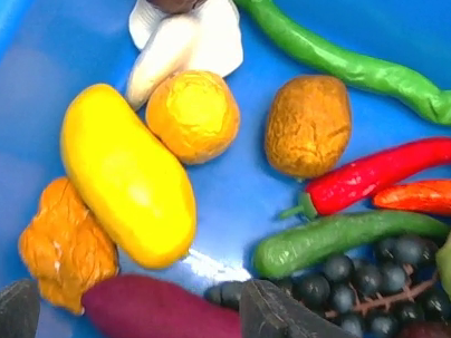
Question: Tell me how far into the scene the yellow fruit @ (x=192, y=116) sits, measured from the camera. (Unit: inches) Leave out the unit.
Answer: 11.2

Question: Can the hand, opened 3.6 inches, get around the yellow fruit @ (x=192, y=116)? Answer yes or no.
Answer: Yes.

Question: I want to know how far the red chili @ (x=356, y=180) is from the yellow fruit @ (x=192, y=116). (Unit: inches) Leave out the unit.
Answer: 4.4

